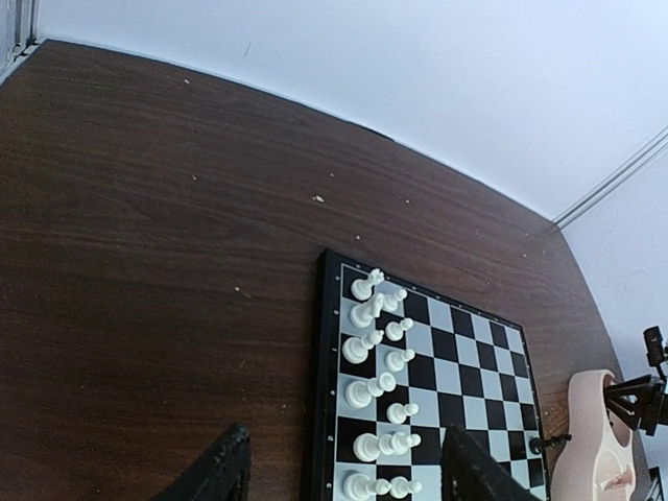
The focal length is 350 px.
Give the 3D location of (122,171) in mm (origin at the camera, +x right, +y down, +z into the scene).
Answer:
(-181, -73, 243)

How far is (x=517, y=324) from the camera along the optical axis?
40.1 centimetres

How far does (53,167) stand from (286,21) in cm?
31.5

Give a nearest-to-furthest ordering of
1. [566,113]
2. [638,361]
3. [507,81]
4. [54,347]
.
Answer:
[54,347], [507,81], [566,113], [638,361]

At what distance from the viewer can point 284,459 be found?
199 mm

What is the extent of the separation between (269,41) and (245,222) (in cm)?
26.6

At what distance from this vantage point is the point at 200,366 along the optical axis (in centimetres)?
20.5

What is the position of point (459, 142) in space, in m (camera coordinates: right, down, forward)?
(0.207, -0.211, 0.580)

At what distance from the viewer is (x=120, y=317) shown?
191 millimetres

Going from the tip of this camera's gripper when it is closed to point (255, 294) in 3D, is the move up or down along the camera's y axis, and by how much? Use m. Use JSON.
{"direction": "up", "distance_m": 0.028}

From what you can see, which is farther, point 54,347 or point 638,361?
point 638,361

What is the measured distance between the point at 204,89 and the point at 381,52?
0.786ft

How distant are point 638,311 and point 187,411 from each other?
0.93 meters

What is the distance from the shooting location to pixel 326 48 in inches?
15.89

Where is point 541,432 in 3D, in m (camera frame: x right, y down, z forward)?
(0.220, 0.191, 0.318)

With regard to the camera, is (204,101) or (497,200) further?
(497,200)

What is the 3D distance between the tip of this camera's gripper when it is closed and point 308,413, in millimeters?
145

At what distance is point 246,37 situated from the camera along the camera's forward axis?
369 mm

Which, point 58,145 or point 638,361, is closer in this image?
point 58,145

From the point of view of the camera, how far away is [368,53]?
419 mm

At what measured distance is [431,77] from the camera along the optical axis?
0.46 meters

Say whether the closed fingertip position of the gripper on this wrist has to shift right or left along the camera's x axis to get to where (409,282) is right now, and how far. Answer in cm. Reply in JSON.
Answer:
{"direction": "right", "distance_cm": 6.2}

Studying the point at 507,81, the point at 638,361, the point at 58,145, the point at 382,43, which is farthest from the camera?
the point at 638,361

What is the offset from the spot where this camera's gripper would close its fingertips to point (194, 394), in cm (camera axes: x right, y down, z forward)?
(-9.3, 2.9, 10.0)

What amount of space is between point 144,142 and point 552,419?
55.8 centimetres

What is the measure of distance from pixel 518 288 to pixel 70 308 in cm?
53.7

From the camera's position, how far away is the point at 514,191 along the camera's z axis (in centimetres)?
72.1
